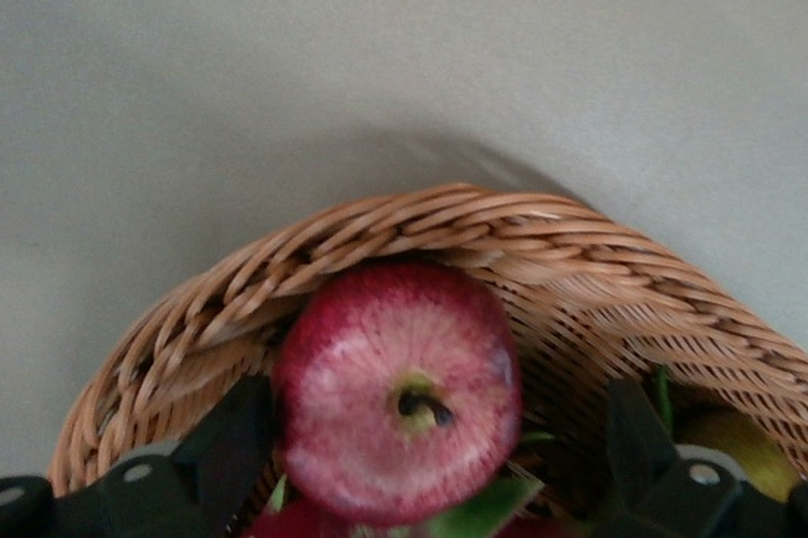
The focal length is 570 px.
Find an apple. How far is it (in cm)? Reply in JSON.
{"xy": [398, 369], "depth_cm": 14.0}
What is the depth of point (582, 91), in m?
0.222
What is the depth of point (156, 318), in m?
0.153
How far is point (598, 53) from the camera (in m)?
0.219
